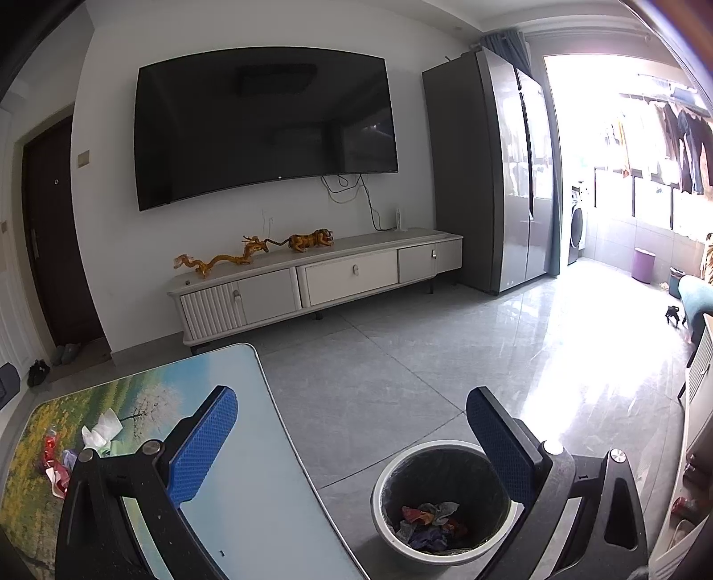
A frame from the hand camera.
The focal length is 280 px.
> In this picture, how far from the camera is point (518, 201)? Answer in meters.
1.49
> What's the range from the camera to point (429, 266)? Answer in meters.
1.72
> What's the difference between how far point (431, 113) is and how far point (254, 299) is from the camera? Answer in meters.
0.36
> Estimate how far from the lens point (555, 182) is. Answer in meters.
1.68
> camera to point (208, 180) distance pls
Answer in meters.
1.15
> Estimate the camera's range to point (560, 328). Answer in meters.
1.25
